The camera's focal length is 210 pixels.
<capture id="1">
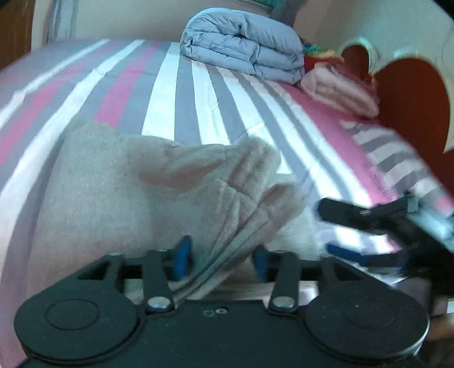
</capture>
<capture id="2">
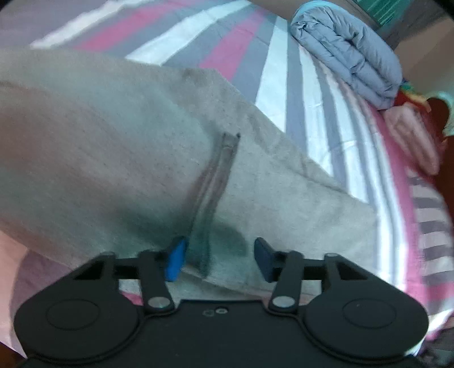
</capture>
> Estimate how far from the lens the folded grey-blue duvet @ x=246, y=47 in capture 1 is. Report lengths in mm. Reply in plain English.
Estimated at 659 mm.
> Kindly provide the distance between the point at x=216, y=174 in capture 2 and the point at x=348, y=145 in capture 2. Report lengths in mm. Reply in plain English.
It's about 329 mm.
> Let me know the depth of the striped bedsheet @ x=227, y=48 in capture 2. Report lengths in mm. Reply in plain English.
About 318 mm from the camera.
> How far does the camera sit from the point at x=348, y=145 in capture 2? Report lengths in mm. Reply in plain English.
360 mm or so.
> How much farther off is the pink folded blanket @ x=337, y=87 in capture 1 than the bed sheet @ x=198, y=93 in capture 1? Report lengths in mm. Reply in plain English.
The gap is 290 mm.
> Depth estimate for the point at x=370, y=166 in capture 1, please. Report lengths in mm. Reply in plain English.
About 530 mm from the camera.
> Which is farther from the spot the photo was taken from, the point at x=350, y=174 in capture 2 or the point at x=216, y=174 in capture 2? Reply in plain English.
That's the point at x=350, y=174 in capture 2.
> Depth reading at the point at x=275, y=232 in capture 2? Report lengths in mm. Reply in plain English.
About 183 mm.
